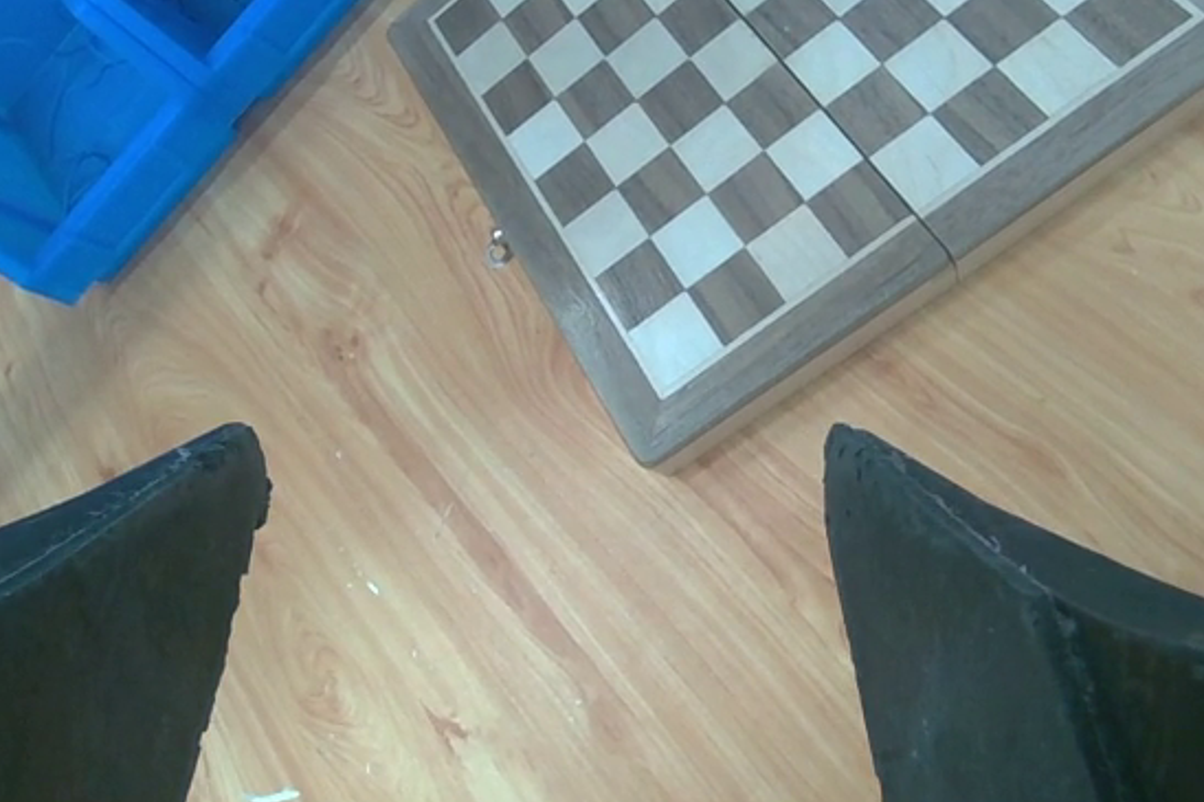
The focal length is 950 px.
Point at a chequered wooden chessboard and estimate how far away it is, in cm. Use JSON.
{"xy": [822, 29], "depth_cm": 39.7}
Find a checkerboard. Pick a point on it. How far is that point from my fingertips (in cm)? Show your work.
Where the fingertips would meet: pixel (532, 451), depth ≈ 14.9 cm
Checkerboard: pixel (719, 201), depth ≈ 39.6 cm
Ahead = object depth - fingertip depth = 39.6 - 14.9 = 24.7 cm
Right of the fingertips ≈ 6.8 cm
Down from the fingertips ≈ -7.5 cm
Distance = √(ahead² + right² + down²) = √(24.7² + 6.8² + (-7.5)²) = 26.7 cm
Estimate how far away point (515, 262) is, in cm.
46.0
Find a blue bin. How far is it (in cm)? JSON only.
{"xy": [77, 78], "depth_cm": 65.5}
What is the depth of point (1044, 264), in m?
0.359
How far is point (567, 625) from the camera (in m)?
0.398
